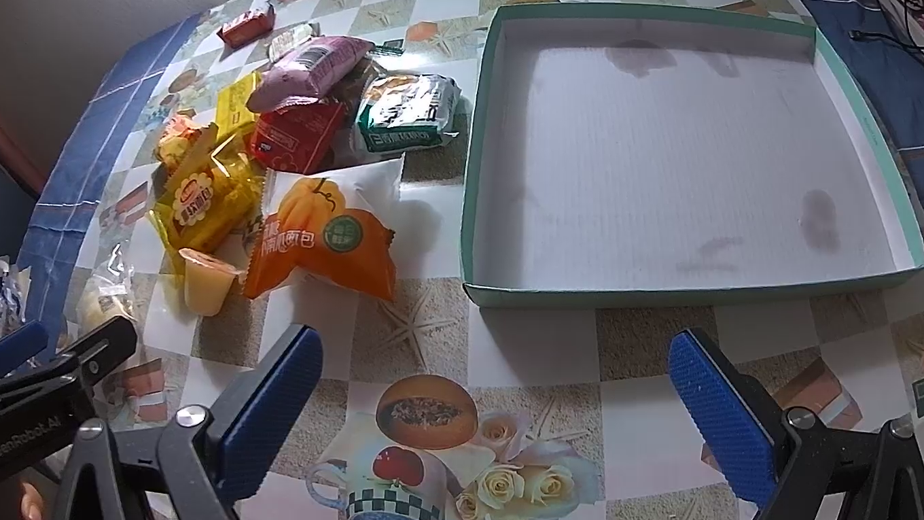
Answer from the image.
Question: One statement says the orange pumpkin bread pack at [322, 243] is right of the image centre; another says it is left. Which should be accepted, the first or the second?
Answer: The second.

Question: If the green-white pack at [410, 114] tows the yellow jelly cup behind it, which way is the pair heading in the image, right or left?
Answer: Right.

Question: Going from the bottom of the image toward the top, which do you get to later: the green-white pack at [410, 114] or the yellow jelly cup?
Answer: The green-white pack.

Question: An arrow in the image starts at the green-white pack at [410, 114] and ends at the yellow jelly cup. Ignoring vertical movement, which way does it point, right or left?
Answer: Left.

